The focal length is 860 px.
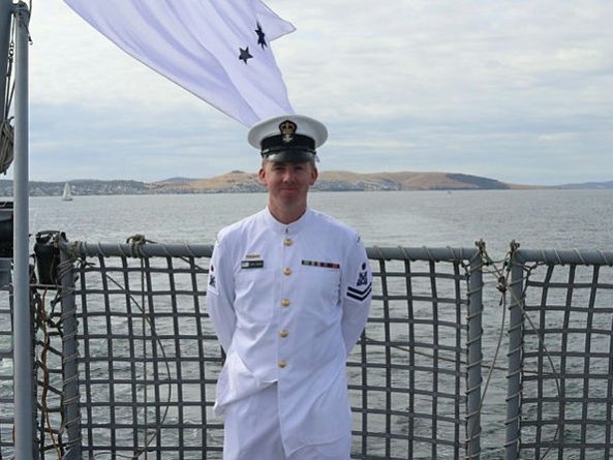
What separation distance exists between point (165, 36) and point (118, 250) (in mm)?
1404

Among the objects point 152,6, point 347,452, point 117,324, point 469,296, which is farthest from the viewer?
point 117,324

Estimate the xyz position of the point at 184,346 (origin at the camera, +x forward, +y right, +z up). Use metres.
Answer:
(16.43, -2.32, -2.23)

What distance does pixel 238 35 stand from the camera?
429cm

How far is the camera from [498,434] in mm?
11409

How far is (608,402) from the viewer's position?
492 centimetres

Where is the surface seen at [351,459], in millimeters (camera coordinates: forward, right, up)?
(4874, 256, -1294)

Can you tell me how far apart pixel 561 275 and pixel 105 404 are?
2863 cm

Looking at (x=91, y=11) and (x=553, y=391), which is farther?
(x=553, y=391)

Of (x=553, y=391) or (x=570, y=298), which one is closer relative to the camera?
(x=570, y=298)

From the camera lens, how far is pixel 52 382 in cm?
1437

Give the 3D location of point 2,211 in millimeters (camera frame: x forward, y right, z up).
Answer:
(3990, -1409, 86)

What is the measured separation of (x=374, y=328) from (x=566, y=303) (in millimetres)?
15214

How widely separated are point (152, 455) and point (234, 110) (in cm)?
760

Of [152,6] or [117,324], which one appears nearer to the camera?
[152,6]

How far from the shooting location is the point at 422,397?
44.5ft

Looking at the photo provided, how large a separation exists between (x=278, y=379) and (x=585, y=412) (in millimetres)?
2497

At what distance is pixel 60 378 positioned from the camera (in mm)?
14373

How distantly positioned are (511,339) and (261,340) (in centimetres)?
194

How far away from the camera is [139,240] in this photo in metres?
4.89

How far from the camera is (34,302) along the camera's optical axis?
509 centimetres

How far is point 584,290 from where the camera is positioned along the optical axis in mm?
29175

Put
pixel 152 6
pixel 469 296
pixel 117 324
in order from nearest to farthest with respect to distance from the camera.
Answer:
pixel 152 6 < pixel 469 296 < pixel 117 324
